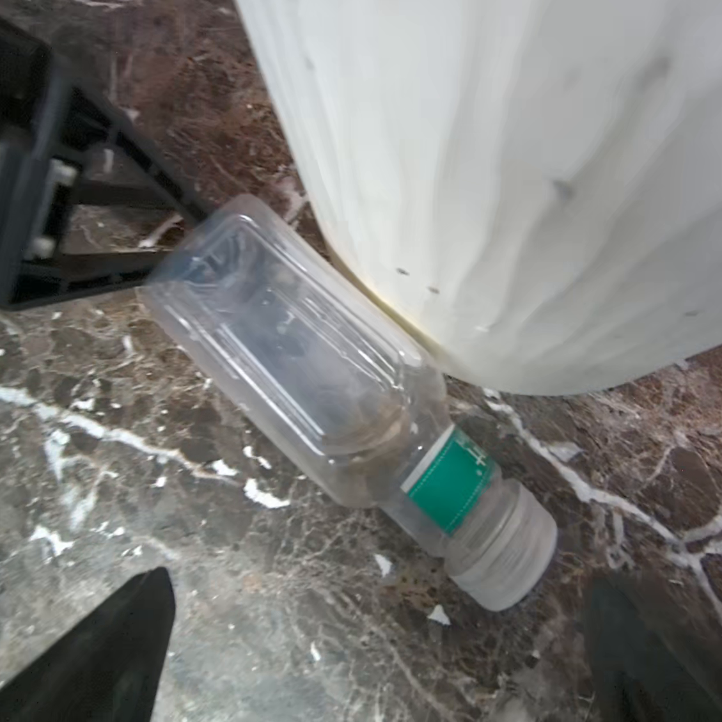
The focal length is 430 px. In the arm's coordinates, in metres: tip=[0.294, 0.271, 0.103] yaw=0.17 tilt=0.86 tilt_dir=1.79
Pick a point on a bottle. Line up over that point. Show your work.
Bottle: pixel (336, 380)
Going straight down, the gripper lands at: (381, 569)
Gap right in the image ≈ -0.013 m
Gap up in the image ≈ 0.057 m
Image right, in the arm's axes = (cos(yaw), sin(yaw)) = (cos(0.17), sin(0.17)) = (0.986, 0.169)
Image up, in the arm's axes = (-sin(yaw), cos(yaw)) = (-0.169, 0.986)
Move = gap right * image right + gap up * image up = -0.013 * (0.986, 0.169) + 0.057 * (-0.169, 0.986) = (-0.022, 0.054) m
Goal = tip + move = (0.294, 0.271) + (-0.022, 0.054) = (0.272, 0.325) m
Distance to move = sqrt((-0.022)^2 + 0.054^2) = 0.058 m
Lined up before moving (within 0.02 m)? 0.058 >= 0.02, so no
